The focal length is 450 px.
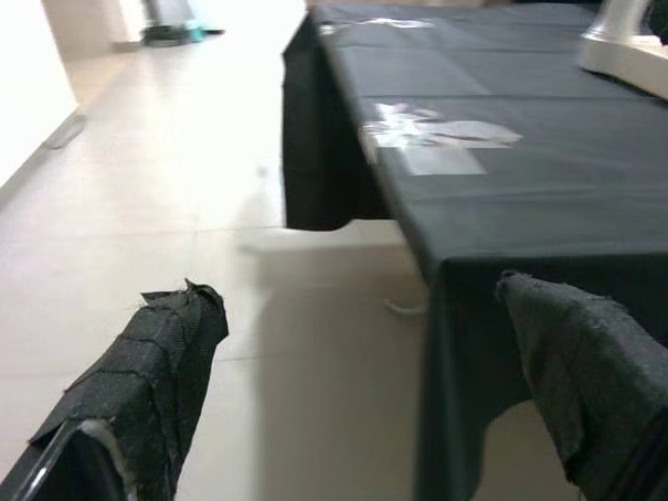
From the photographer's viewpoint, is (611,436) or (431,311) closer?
(611,436)

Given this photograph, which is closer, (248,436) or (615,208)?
(615,208)

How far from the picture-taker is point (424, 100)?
41.4cm

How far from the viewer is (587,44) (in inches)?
20.96

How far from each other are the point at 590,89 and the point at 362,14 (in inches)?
16.40

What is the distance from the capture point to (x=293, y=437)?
0.85 metres

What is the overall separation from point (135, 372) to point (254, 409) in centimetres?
89.2

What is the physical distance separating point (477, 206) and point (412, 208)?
3.8 centimetres

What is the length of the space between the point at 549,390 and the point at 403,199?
0.19 meters

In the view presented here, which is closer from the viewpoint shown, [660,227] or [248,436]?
[660,227]

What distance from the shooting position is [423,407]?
0.22m

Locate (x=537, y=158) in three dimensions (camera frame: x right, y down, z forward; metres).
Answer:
(0.146, -0.066, 0.323)

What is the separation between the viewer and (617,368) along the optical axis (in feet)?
0.22

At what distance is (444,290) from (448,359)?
0.03m

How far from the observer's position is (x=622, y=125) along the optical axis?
38.5 centimetres

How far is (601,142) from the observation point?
0.35 metres

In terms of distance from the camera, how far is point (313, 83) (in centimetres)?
83.2

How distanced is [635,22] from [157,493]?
24.63 inches

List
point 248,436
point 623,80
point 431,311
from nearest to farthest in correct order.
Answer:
point 431,311
point 623,80
point 248,436

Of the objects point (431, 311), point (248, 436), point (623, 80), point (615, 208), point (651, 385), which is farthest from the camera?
point (248, 436)

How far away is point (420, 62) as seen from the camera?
0.53m

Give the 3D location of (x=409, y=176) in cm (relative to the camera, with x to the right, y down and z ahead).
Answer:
(4.9, -4.8, 29.4)

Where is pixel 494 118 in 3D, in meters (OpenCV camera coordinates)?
(0.137, -0.113, 0.386)
